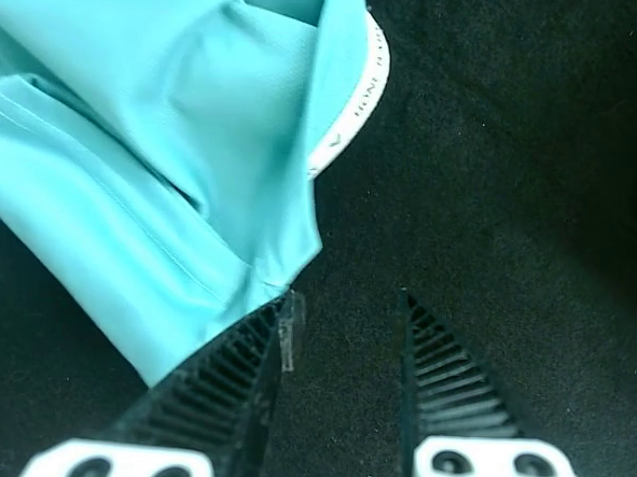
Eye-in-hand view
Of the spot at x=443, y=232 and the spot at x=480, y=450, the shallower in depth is the spot at x=480, y=450.
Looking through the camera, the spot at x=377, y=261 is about 211 millimeters away.
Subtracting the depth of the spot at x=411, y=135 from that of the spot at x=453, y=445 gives -124 millimeters.
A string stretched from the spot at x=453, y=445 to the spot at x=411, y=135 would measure 147 millimeters.
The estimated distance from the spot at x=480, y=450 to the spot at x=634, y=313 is 189 millimeters.
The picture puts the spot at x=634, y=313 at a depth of 226 millimeters.
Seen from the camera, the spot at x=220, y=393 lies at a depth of 95 millimeters.
